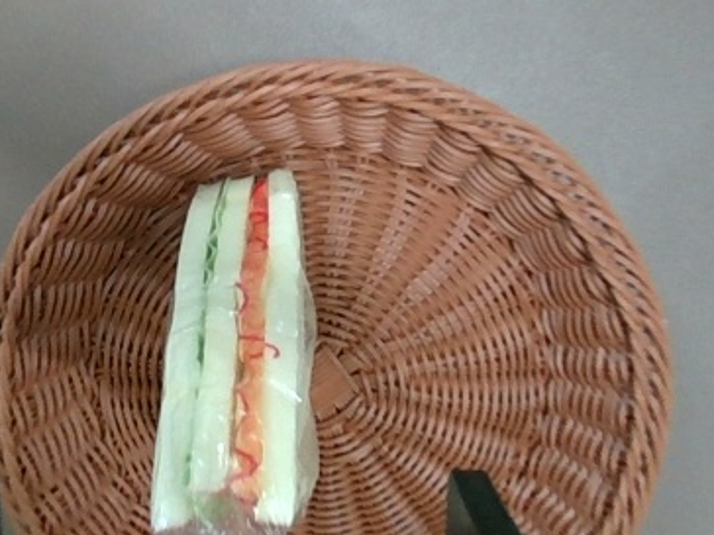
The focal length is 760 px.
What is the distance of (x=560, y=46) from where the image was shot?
350 millimetres

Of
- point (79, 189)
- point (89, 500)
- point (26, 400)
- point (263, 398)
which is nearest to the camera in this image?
point (263, 398)

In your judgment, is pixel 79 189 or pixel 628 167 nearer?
pixel 79 189

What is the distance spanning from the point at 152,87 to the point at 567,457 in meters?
0.258

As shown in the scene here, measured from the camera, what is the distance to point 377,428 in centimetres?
37.2

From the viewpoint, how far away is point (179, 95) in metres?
0.294

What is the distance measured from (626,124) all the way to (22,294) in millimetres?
280

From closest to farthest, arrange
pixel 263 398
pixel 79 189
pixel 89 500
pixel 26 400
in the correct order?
pixel 263 398
pixel 79 189
pixel 26 400
pixel 89 500

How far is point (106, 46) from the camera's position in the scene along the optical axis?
339 mm

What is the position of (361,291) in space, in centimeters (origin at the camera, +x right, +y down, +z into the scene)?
(0.1, 1.1, 35.4)

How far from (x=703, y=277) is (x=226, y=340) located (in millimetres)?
234

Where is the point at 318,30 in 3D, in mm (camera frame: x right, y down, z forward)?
(-18, -108, 342)

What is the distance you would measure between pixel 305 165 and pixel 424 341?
0.099 m

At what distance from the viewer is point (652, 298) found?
0.319 metres

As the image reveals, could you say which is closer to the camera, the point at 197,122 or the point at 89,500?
the point at 197,122

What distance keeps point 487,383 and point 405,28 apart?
16.9 centimetres

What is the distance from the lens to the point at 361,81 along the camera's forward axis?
0.294 metres

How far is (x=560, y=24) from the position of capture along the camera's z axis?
1.141 feet

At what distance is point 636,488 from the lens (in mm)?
340

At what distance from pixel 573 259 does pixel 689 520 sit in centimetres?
17.3

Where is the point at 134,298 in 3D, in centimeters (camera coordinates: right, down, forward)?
(-10.6, 1.5, 35.5)

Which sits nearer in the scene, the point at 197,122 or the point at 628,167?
the point at 197,122

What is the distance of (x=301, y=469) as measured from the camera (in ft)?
0.889
